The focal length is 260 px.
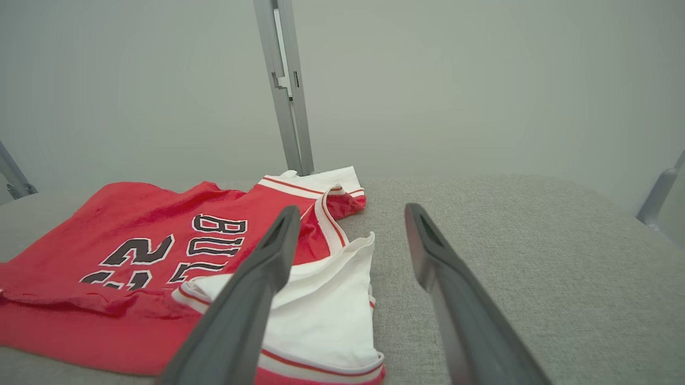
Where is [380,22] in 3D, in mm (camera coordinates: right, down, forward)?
(78, -358, 557)

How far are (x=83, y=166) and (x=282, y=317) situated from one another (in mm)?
1029

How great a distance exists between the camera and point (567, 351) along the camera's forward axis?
0.586ft

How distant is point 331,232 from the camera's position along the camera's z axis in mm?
281

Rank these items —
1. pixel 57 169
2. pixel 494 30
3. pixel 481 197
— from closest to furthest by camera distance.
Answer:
1. pixel 481 197
2. pixel 494 30
3. pixel 57 169

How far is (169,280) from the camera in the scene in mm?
243

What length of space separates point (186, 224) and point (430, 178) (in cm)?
34.2

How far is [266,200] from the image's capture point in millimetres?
342

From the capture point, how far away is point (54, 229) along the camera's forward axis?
12.39 inches

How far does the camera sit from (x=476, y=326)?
6.0cm

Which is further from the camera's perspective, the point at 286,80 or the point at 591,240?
the point at 286,80

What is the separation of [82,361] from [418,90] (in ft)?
2.215

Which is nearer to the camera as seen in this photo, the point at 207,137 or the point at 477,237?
the point at 477,237

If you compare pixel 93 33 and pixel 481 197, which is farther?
pixel 93 33

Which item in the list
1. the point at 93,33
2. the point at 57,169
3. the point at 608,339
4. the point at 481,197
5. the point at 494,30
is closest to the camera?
the point at 608,339

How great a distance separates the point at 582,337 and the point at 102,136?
1.087m

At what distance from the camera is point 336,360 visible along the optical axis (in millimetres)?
165

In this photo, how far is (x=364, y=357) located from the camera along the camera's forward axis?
0.167 m

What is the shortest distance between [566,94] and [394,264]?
25.27 inches

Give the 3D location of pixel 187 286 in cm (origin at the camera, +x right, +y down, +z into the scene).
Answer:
(-11.3, 6.9, 19.0)

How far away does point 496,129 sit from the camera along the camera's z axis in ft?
2.125

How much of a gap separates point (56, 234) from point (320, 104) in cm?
53.0

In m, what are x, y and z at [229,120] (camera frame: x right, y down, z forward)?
(-0.302, -0.188, 0.699)
